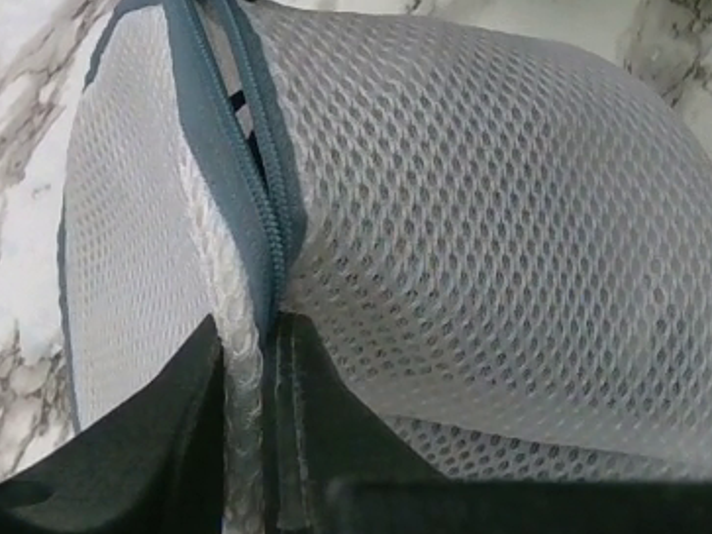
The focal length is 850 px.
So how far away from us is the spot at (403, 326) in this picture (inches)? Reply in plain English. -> Estimated at 6.0 inches.
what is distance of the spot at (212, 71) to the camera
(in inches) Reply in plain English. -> The camera is 5.7 inches from the spot at (212, 71).
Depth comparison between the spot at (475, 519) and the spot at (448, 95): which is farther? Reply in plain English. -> I'd go with the spot at (448, 95).
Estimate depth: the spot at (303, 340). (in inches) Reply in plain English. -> 4.9 inches.
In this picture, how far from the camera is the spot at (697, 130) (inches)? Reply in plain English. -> I'd estimate 12.7 inches.
